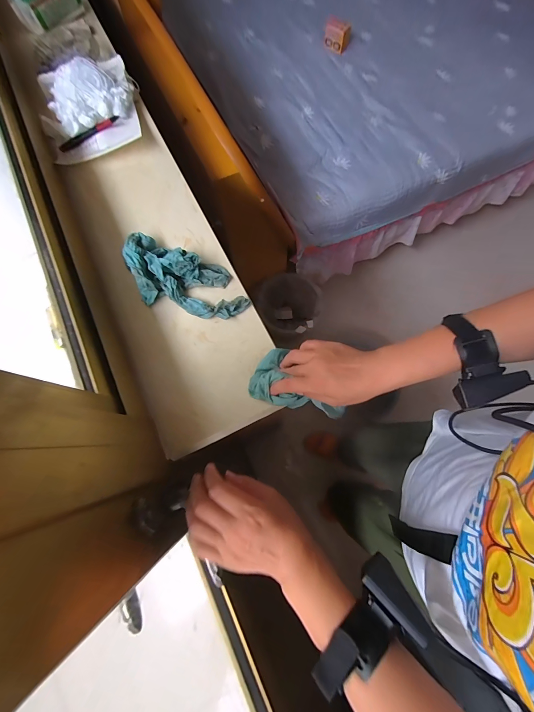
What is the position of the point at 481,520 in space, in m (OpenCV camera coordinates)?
(0.185, 0.142, 0.248)

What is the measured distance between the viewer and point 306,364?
393mm

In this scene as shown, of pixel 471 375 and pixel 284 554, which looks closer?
pixel 284 554

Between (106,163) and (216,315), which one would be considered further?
(106,163)

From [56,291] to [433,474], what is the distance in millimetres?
577

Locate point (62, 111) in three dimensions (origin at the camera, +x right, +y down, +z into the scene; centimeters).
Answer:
(-43.3, -51.8, 60.8)

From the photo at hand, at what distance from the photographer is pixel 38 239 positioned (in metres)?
0.415

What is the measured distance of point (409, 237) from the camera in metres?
1.466

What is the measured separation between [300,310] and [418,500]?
1.116 m

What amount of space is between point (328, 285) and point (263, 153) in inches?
25.04

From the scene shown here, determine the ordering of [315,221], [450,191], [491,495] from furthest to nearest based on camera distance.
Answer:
[450,191] > [315,221] > [491,495]

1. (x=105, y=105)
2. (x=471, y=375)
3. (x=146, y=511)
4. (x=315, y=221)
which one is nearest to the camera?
(x=146, y=511)

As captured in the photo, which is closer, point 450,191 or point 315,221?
point 315,221

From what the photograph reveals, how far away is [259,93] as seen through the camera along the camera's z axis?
137.1cm

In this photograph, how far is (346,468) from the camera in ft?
3.939

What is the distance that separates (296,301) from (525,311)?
1142mm

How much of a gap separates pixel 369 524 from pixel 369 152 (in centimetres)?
138.1

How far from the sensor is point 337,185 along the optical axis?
1.163 metres

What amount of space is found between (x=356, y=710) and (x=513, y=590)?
168 mm

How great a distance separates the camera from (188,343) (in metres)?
0.467

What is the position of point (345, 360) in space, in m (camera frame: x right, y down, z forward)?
(0.102, 0.006, 0.372)

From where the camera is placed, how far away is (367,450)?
77.7 centimetres

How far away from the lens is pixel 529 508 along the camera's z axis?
0.206 meters
